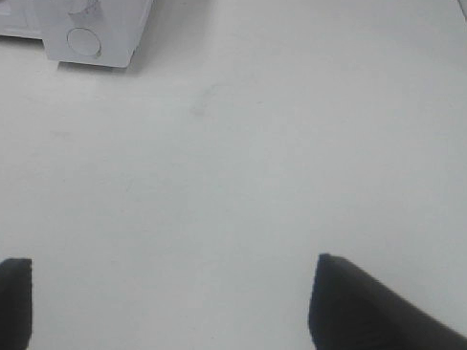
To bring the tool in line with the microwave at (83, 4), nudge it left.
In the wrist camera view, aligning the jaws with the round button at (83, 41) takes a move of 84mm left and 16mm up.
Ignoring sideways offset, the microwave at (83, 4) is ahead of the fingertips along the gripper's axis by 374mm.
